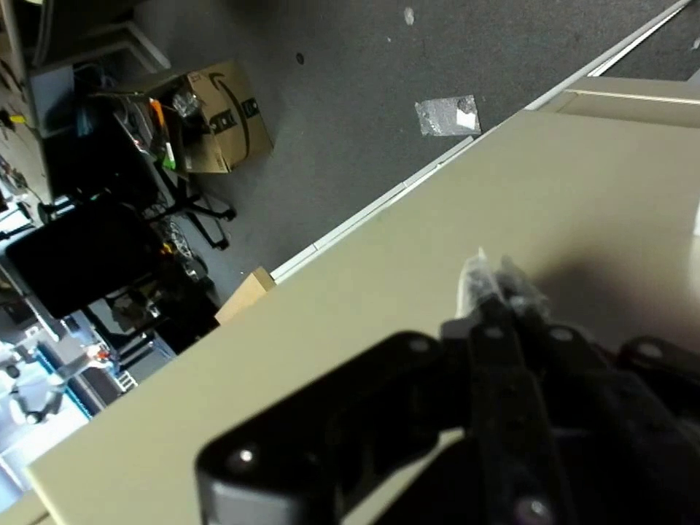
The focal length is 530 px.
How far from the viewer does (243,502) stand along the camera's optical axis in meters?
0.081

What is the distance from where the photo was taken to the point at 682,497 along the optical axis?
68 mm

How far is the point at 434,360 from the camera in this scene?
4.53 inches

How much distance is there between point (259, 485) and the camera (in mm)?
83

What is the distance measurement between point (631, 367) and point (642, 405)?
2.6 cm

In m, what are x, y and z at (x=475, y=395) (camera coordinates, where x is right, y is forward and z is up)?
(0.023, 0.095, -0.024)

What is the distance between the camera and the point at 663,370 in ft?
0.355

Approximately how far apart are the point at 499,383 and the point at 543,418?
1.2 centimetres

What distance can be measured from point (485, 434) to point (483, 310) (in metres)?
0.061

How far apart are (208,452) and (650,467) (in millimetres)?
68

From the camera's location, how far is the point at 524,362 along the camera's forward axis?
0.120 m

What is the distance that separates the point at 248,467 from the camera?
0.281ft

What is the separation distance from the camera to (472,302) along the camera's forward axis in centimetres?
15.5

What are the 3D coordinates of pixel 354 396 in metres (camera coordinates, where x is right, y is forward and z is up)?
(0.001, 0.102, -0.026)

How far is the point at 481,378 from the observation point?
0.100 metres

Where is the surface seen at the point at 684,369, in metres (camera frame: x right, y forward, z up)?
(0.070, 0.107, -0.022)

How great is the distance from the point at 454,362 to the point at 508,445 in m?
0.043

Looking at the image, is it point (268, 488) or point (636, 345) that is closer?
point (268, 488)
